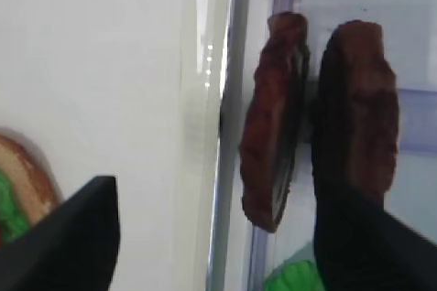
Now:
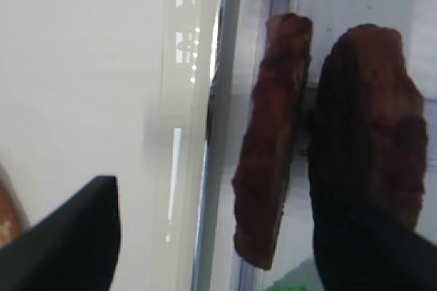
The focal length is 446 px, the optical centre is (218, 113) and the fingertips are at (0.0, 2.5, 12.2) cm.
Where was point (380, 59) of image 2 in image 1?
[361, 45]
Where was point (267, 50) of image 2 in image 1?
[266, 42]
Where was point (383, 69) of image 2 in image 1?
[362, 53]
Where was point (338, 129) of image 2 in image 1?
[331, 110]
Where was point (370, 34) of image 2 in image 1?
[355, 27]
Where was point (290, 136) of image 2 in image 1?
[289, 115]
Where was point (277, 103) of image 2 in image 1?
[273, 81]
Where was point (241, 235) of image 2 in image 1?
[247, 196]
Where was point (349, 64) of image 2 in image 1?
[339, 54]
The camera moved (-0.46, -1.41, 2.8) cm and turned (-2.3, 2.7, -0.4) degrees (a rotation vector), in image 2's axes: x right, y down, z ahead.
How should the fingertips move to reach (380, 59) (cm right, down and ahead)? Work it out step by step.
Same point in image 1: (361, 45)
Lens distortion: small
With the camera's turn undone = (361, 45) rotated by (2.3, -2.7, 0.4) degrees = (340, 29)
Disparity in x = 340 − 380 = -40 px
Pixels from centre = 340 − 218 = 122 px
Depth = (focal length × move right − pixels from centre × move ahead) ÷ disparity = (446 × (-0.46) − 122 × 2.8) ÷ (-40) = (-205.16 − 341.6) ÷ (-40) = -546.76 ÷ (-40) = 13.7 cm
Right of the camera = (x − centre x) × depth ÷ focal length = (380 − 218) × 13.7 ÷ 446 = 5.0 cm
Down from the camera = (y − centre y) × depth ÷ focal length = (59 − 113) × 13.7 ÷ 446 = -1.7 cm
Offset = (right, down, depth) − fingertips = (5.0, -1.7, 13.7) − (0.0, 2.5, 12.2) = (5.0, -4.2, 1.5) cm
Is that point where the fingertips would close? no
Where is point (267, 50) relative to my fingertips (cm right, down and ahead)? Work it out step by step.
Same point in image 1: (266, 42)
Lens distortion: small
With the camera's turn undone = (266, 42) rotated by (2.3, -2.7, 0.4) degrees = (246, 24)
Disparity in y = 24 − 50 = -26 px
Pixels from centre = 24 − 113 = -89 px
Depth = (focal length × move down − pixels from centre × move ahead) ÷ disparity = (446 × (-1.41) − (-89) × 2.8) ÷ (-26) = (-628.86 − (-249.2)) ÷ (-26) = -379.66 ÷ (-26) = 14.6 cm
Right of the camera = (x − centre x) × depth ÷ focal length = (267 − 218) × 14.6 ÷ 446 = 1.6 cm
Down from the camera = (y − centre y) × depth ÷ focal length = (50 − 113) × 14.6 ÷ 446 = -2.1 cm
Offset = (right, down, depth) − fingertips = (1.6, -2.1, 14.6) − (0.0, 2.5, 12.2) = (1.6, -4.6, 2.4) cm
Is that point where the fingertips would close? no
